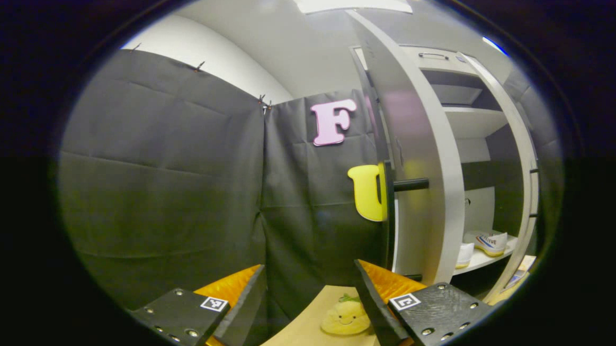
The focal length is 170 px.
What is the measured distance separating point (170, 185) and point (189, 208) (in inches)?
5.64

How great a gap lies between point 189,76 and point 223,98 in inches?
11.86

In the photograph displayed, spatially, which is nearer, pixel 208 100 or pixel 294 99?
pixel 208 100

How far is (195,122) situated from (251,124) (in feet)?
1.52

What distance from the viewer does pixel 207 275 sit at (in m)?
0.54

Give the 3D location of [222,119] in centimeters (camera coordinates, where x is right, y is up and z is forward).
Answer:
(-50.6, 36.8, 87.2)

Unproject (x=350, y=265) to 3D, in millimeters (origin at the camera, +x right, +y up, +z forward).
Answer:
(249, -614, 829)

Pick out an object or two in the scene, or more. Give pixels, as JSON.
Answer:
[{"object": "plush toy", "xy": [346, 317]}]

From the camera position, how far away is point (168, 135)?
54.8cm

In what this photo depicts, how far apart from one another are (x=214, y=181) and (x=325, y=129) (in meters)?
0.77

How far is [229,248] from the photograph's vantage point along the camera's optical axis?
0.72 metres

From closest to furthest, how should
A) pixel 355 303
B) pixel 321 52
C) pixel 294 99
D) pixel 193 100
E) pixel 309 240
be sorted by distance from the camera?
pixel 355 303 → pixel 193 100 → pixel 309 240 → pixel 294 99 → pixel 321 52

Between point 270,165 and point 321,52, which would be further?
point 321,52

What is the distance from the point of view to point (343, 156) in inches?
39.88

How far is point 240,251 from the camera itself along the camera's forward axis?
2.525 ft

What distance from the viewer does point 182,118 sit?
62.1cm

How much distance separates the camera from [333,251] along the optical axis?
0.88 meters

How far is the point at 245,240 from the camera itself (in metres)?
0.82
